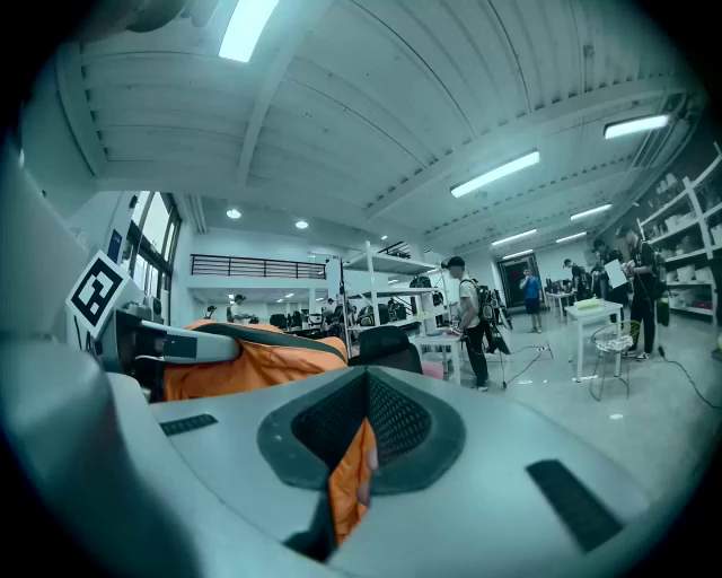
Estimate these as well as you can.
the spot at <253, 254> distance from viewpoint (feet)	21.7
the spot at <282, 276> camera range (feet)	23.8
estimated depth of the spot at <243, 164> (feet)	4.2
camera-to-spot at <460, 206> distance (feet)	9.5
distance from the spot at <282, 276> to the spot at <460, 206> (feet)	23.6
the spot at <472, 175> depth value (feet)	6.7
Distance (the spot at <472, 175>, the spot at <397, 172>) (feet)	3.8
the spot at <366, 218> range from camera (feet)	9.4
